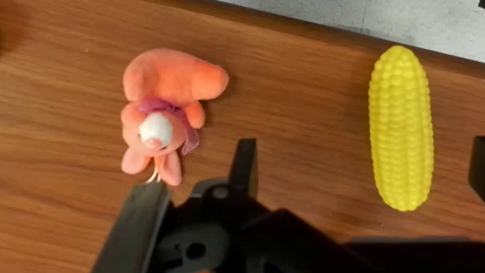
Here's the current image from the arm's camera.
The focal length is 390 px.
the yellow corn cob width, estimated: 0.03 meters
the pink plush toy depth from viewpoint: 0.21 meters
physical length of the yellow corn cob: 0.09 meters
